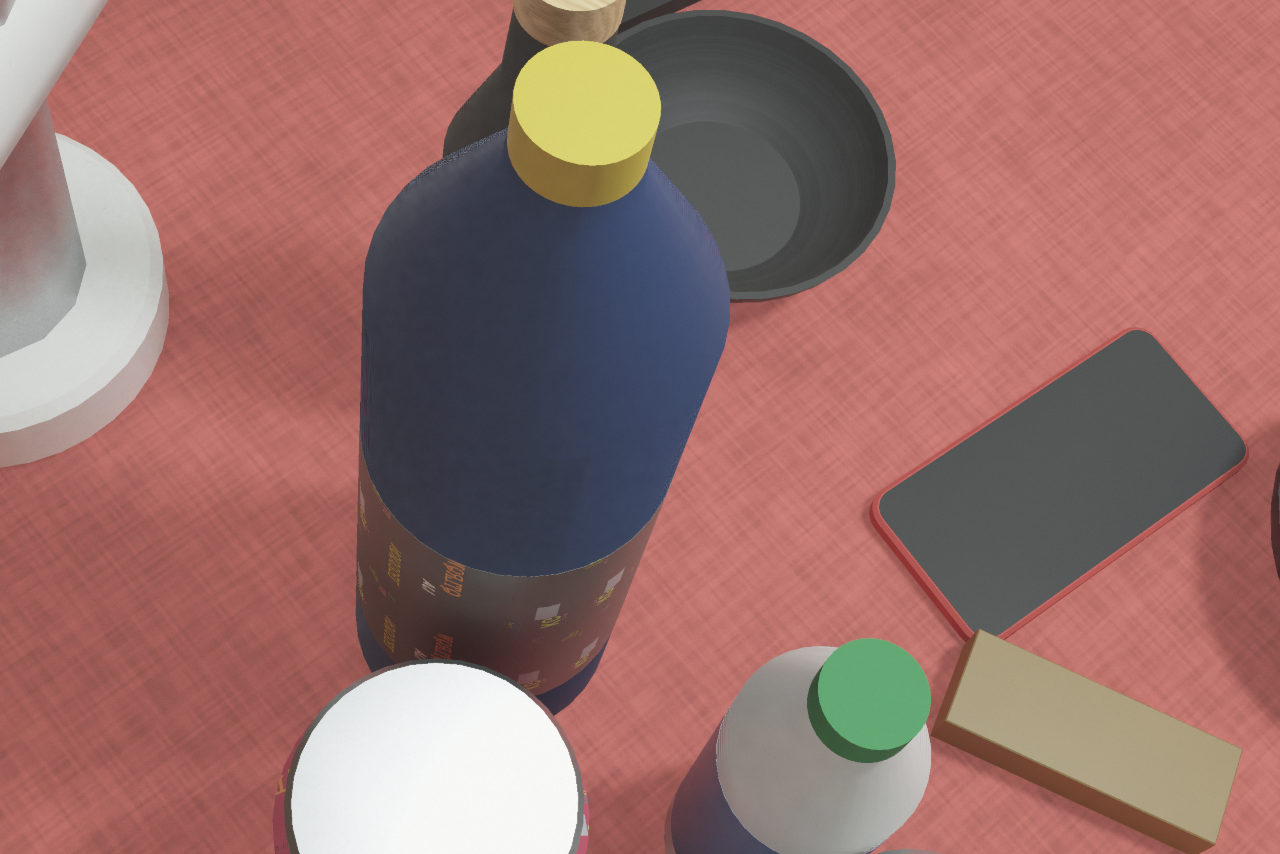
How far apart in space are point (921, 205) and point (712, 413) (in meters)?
0.130

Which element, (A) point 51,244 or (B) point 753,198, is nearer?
(A) point 51,244

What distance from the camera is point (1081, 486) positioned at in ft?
2.325

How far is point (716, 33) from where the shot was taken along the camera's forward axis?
747 millimetres

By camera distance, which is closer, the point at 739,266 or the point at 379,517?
the point at 379,517

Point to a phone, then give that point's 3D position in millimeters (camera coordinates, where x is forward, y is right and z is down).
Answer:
[1058, 485], at (708, 155, 22)

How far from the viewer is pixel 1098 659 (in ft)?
2.262

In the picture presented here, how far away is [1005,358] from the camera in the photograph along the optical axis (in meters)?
0.737

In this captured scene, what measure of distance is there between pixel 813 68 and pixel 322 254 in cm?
20.4

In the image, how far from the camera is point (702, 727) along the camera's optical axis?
25.89 inches

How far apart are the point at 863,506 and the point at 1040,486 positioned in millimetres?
67

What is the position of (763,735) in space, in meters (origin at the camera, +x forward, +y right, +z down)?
(0.523, 0.034, 0.084)

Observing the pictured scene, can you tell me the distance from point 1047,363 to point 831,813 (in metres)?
0.277

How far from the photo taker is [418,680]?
0.526 meters

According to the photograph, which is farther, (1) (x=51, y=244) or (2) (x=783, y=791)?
(1) (x=51, y=244)

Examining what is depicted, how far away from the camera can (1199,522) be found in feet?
2.358

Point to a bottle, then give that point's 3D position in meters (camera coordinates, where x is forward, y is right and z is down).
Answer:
(810, 757), at (0.510, 0.046, 0.088)

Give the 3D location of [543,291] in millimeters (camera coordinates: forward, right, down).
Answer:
(410, -21, -29)

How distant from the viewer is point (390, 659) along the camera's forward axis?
0.612 metres
